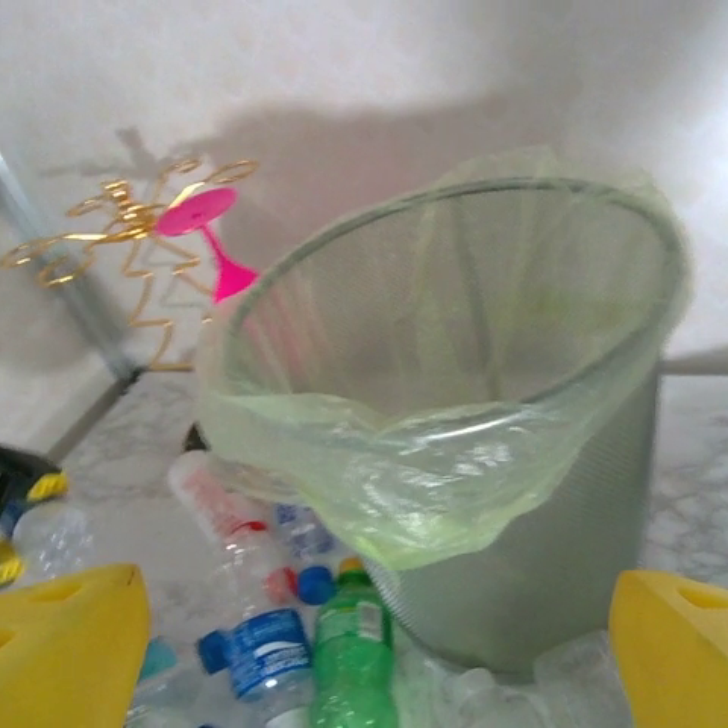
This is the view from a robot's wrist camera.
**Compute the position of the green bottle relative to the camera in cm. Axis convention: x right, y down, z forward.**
(-2.0, 19.8, 42.6)

